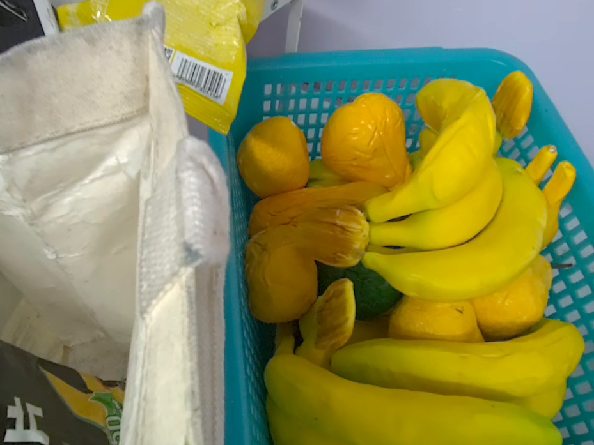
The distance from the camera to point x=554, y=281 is 34.1cm.
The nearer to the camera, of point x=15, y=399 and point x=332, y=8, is point x=15, y=399.
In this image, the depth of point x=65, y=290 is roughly 21.0cm.
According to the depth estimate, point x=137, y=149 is 16.0cm from the camera.
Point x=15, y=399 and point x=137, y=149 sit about 11.9cm from each other.
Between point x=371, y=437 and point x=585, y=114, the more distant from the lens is point x=585, y=114.
